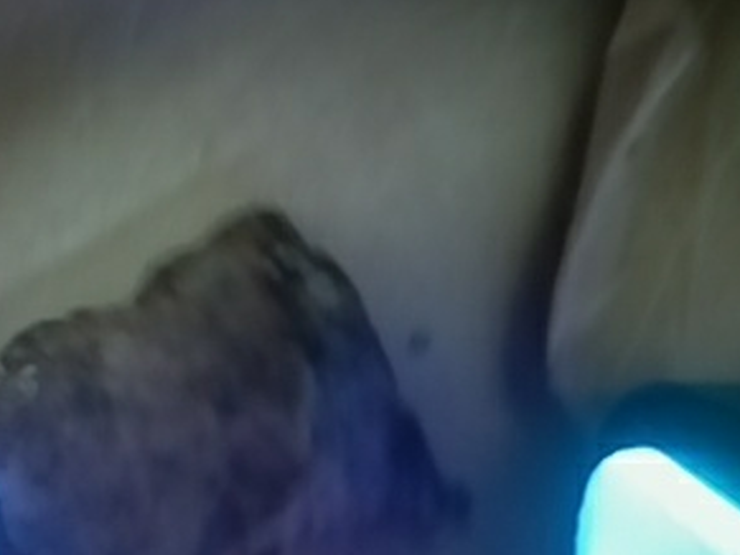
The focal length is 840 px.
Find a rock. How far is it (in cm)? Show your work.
Location: (166, 439)
Endpoints: (15, 547), (383, 350)
Span in pixels = sqrt((383 - 15)^2 + (547 - 350)^2) = 417 px
Physical span: about 4.0 cm
Distance from the camera = focal length * physical span / span in pixels = 840 * 4.0 / 417 = 8.1 cm
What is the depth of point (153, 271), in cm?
8.4
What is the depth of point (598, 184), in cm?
8.3
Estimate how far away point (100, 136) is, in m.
0.08
